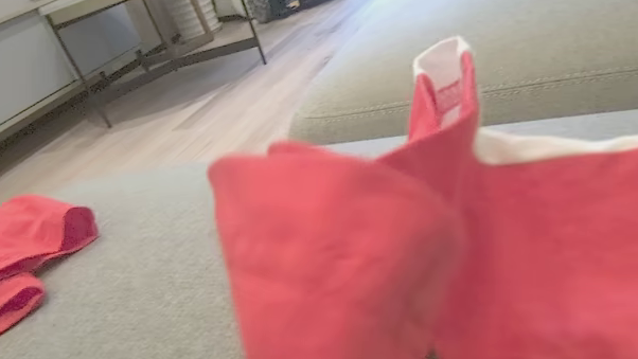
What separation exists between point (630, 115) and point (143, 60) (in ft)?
9.707

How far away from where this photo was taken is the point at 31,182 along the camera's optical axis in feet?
6.454

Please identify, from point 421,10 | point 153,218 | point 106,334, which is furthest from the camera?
point 421,10

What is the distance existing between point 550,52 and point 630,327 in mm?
429

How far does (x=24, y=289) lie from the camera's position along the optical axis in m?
0.309

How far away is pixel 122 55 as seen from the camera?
284.1 cm

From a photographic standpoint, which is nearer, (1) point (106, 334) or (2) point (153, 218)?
(1) point (106, 334)

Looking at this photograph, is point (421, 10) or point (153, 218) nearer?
point (153, 218)

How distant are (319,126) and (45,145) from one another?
2149 millimetres

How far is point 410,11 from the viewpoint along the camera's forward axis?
76.7 centimetres

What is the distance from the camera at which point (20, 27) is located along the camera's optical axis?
2357 millimetres

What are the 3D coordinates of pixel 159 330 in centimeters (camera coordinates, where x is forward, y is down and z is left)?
(24.6, 7.2, 7.7)

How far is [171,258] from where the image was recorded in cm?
30.6

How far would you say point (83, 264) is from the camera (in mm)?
343

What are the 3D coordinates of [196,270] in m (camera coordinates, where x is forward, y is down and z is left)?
(0.285, 0.050, 0.067)

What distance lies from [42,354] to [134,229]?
121 millimetres

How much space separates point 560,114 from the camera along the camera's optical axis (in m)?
0.488

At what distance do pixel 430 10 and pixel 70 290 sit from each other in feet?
1.865

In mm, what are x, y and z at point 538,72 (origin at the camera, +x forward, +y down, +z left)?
(504, -98, -204)

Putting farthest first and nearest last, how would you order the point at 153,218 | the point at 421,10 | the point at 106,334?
the point at 421,10 > the point at 153,218 > the point at 106,334

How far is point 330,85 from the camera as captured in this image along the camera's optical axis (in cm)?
63.9

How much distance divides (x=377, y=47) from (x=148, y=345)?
508 mm
